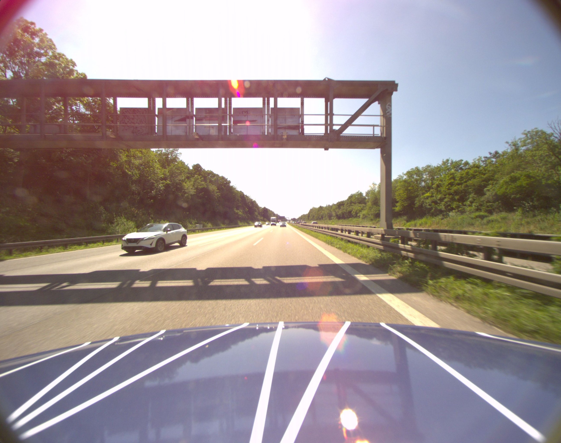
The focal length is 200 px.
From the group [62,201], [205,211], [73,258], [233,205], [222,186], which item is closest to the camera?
[73,258]

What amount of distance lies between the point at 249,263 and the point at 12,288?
6.62 meters

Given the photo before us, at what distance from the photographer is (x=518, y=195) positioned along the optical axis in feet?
89.3

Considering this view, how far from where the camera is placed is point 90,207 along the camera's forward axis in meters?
22.3

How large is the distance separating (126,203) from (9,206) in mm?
13091

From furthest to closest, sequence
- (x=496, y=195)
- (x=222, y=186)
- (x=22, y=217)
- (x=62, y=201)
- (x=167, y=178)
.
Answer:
(x=222, y=186)
(x=167, y=178)
(x=496, y=195)
(x=62, y=201)
(x=22, y=217)

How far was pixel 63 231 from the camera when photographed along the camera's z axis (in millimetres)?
16720

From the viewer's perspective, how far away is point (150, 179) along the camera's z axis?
32455 millimetres

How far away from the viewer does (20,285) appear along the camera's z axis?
574 centimetres

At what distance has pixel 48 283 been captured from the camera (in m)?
5.94

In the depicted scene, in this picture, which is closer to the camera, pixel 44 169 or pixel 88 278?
pixel 88 278

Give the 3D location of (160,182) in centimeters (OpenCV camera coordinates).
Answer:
(-2141, -738, 3494)

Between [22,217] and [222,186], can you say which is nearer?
[22,217]

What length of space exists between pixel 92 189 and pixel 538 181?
54680 mm

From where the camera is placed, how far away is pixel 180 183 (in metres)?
41.9

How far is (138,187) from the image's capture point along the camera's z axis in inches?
1347

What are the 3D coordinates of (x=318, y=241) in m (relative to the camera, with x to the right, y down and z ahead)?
(2.89, 1.35, 15.37)

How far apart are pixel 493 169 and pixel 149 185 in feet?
199

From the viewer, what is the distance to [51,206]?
18.9 metres

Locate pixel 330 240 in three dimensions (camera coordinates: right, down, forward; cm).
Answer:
(337, 114, 1365)

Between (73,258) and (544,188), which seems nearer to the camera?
(73,258)

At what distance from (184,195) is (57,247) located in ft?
96.3

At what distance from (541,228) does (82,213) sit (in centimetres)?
4716
